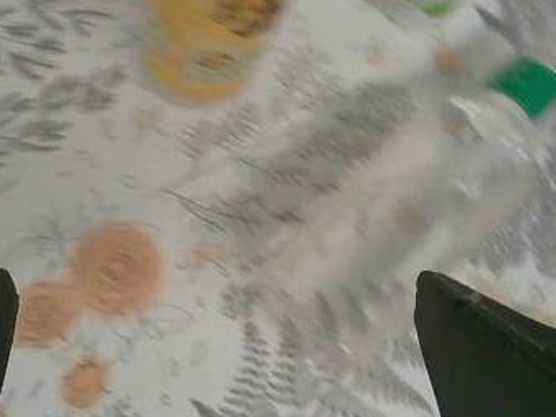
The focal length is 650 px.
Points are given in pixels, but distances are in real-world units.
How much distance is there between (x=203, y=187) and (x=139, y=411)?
0.114m

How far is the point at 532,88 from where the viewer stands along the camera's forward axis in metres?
0.320

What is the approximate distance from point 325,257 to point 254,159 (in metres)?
0.063

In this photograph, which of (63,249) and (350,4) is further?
(350,4)

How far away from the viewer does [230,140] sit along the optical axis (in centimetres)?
33.6

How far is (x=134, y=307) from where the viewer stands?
0.309 metres

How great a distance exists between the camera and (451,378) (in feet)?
0.410

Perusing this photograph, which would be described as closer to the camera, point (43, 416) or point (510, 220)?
point (43, 416)

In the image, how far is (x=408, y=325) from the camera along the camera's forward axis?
0.338 metres

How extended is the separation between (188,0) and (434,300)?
0.151 m

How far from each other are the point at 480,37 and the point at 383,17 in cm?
5.8

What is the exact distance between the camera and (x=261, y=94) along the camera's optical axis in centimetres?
34.5

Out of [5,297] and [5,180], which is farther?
[5,180]

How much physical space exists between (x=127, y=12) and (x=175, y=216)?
0.374ft

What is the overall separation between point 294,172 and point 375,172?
0.044m

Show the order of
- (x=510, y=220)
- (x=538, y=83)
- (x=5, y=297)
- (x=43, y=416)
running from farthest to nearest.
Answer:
(x=510, y=220) > (x=538, y=83) > (x=43, y=416) > (x=5, y=297)

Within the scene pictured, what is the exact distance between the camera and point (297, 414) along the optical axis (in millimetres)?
317

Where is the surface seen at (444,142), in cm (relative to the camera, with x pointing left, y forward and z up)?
(-9.0, 36.3, 3.6)

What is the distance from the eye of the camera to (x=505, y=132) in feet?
1.211

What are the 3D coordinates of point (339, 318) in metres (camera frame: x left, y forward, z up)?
(-0.030, 0.331, -0.055)

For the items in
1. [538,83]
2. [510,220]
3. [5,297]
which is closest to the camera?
[5,297]

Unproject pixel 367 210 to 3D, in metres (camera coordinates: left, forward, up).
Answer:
(-0.046, 0.346, -0.001)

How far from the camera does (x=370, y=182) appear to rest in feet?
1.144
